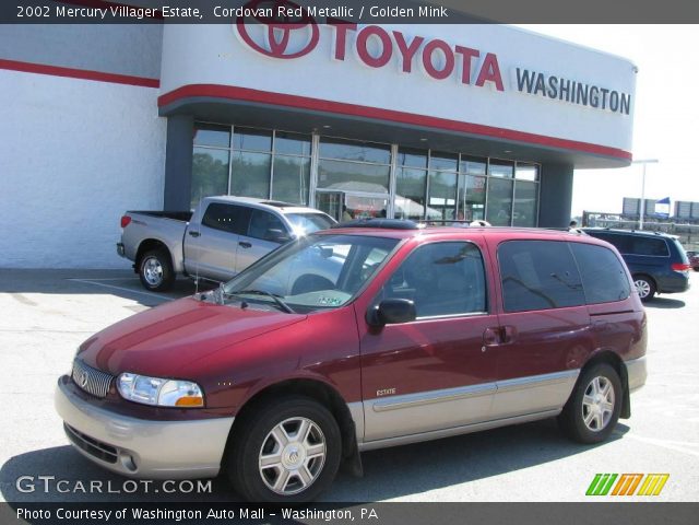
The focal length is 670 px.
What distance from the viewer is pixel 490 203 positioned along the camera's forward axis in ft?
73.8

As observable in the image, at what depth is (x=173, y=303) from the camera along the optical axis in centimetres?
494

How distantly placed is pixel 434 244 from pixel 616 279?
6.99ft

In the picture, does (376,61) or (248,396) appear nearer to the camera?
(248,396)

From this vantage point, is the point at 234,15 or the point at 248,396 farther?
the point at 234,15

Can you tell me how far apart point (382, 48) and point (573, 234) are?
11.8 metres

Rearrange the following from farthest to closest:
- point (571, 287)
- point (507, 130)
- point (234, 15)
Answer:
point (507, 130) > point (234, 15) > point (571, 287)

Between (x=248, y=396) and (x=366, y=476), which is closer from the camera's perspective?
(x=248, y=396)

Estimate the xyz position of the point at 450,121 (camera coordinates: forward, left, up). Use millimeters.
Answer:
(17641, -2645, 3674)

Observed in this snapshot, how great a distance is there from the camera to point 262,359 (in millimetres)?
3811

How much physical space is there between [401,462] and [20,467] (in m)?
2.57

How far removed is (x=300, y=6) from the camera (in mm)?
15469

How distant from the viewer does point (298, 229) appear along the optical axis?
1120 cm

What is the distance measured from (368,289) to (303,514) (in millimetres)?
1428

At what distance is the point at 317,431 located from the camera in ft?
13.1

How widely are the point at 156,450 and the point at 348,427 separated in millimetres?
1163

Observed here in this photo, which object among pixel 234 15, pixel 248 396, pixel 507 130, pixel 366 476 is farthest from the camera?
pixel 507 130

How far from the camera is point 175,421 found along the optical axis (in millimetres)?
3586

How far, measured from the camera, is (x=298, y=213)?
11609mm

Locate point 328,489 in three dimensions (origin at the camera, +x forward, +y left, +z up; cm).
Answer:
(424, 13, -143)

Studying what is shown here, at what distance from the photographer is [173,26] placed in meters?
15.9

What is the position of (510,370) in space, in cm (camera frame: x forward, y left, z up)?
(488, -117, -78)

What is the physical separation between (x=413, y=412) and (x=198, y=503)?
1440 millimetres
